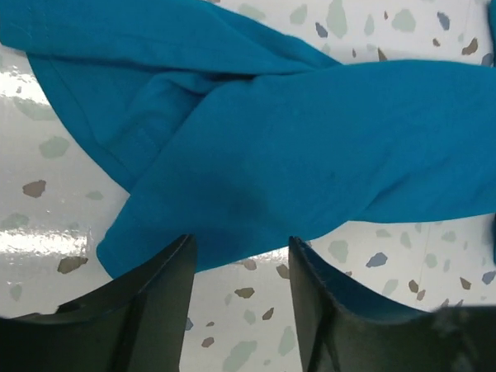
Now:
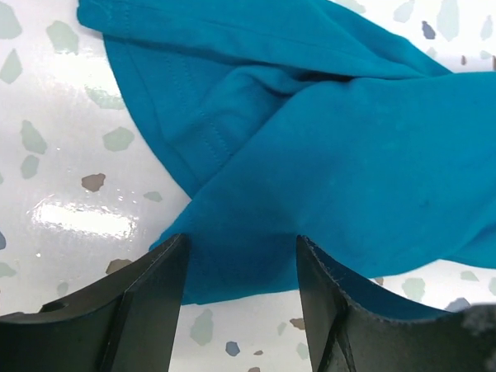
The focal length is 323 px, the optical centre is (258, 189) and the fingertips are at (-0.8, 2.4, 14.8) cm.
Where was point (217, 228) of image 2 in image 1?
[157, 216]
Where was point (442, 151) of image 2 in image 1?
[340, 130]
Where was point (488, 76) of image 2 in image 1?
[367, 66]
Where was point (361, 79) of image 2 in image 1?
[261, 76]
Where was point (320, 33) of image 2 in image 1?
[225, 40]
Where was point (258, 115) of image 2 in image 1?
[179, 113]
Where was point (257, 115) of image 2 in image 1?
[178, 114]
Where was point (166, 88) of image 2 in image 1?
[93, 98]
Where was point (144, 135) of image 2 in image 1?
[79, 142]
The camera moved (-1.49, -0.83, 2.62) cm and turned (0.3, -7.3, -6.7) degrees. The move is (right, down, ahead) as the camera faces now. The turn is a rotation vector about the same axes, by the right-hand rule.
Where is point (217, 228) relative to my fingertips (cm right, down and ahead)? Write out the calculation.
Match in image 1: (157, 216)
Lens distortion: small
With the camera's turn undone = (157, 216) rotated by (-0.3, 7.3, 6.7) degrees = (198, 208)
Parallax in y = 208 − 228 = -20 px
Pixels from centre = 208 − 189 = 19 px
Depth = (focal length × move down − pixels from centre × move ahead) ÷ parallax = (323 × (-0.83) − 19 × 2.62) ÷ (-20) = (-268.09 − 49.78) ÷ (-20) = -317.87 ÷ (-20) = 15.9 cm
Right of the camera = (x − centre x) × depth ÷ focal length = (217 − 258) × 15.9 ÷ 323 = -2.0 cm
Down from the camera = (y − centre y) × depth ÷ focal length = (228 − 189) × 15.9 ÷ 323 = 1.9 cm
Offset = (right, down, depth) − fingertips = (-2.0, 1.9, 15.9) − (-0.8, 2.4, 14.8) = (-1.2, -0.5, 1.1) cm
Is that point where the fingertips would close? maybe
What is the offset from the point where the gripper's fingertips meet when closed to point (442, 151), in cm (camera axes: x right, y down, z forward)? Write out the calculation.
Match in image 1: (340, 130)
Lens distortion: small
With the camera's turn undone = (340, 130) rotated by (-0.3, 7.3, 6.7) degrees = (392, 142)
Parallax in x = 392 − 442 = -50 px
Pixels from centre = 392 − 258 = 134 px
Depth = (focal length × move right − pixels from centre × move ahead) ÷ parallax = (323 × (-1.49) − 134 × 2.62) ÷ (-50) = (-481.27 − 351.08) ÷ (-50) = -832.35 ÷ (-50) = 16.6 cm
Right of the camera ≈ 9.6 cm
Down from the camera ≈ -2.0 cm
Offset = (right, down, depth) − fingertips = (9.6, -2.0, 16.6) − (-0.8, 2.4, 14.8) = (10.4, -4.4, 1.8) cm
Is that point where the fingertips would close? no
